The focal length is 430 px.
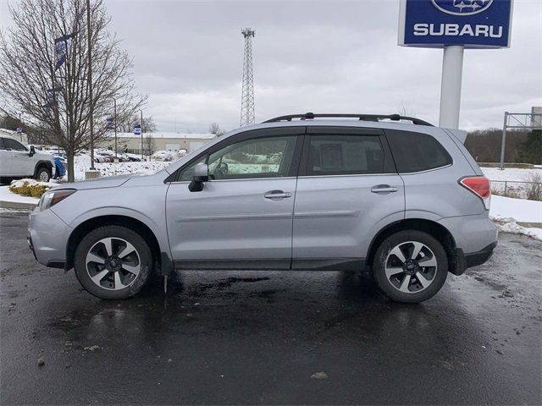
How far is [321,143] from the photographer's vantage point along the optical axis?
4.46 m

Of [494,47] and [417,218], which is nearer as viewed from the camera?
[417,218]

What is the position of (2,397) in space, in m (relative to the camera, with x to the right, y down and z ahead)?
(-1.73, 1.25, 2.77)

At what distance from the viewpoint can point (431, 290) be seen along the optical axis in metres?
4.39

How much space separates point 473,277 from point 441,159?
6.75 feet

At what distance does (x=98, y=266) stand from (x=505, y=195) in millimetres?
15164

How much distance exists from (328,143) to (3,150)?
14552 millimetres

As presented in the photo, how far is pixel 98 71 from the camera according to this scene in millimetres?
12461

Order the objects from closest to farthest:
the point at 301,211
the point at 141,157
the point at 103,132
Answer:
the point at 301,211
the point at 103,132
the point at 141,157

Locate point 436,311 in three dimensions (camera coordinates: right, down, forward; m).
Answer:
(1.68, 1.10, 4.34)

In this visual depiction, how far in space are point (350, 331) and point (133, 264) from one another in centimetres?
226

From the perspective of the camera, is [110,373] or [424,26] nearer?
[110,373]

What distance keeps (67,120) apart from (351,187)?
1101 cm

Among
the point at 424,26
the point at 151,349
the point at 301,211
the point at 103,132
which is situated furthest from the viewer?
the point at 103,132

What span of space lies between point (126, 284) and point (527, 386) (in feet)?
11.8

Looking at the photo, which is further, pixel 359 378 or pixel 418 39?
pixel 418 39

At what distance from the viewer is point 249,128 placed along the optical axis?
14.9ft

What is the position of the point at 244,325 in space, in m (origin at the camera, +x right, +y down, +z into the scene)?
(-0.24, 1.12, 3.93)

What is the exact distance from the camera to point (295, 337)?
12.0 ft

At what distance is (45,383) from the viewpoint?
292 centimetres

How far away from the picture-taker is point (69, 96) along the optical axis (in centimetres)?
1228

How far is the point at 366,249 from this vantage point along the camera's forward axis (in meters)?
4.33

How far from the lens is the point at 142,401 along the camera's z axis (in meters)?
2.74
